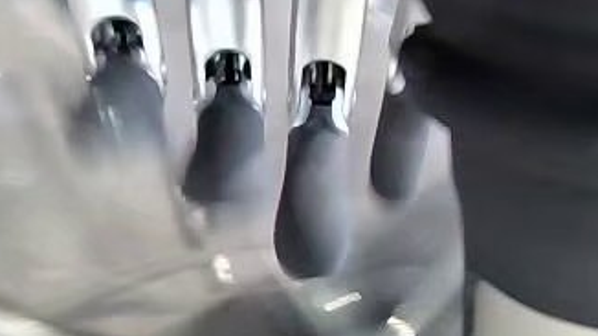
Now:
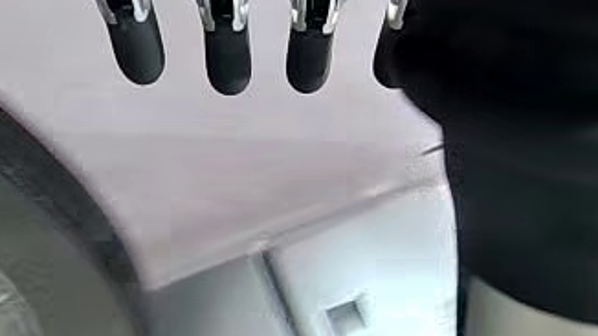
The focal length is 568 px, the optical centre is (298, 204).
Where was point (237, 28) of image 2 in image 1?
moved
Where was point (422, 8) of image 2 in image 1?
on the gripper
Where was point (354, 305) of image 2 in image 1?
out of view
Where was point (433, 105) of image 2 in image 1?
on the gripper
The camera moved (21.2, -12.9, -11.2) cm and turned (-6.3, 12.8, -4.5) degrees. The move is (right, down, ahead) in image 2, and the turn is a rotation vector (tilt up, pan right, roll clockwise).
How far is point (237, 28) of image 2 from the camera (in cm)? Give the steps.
Match in image 1: it moved, so can't triangulate
Depth ≈ 17.1 cm
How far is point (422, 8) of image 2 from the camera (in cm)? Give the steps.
Match in image 1: it moves with the camera, so can't triangulate
Depth ≈ 6.9 cm
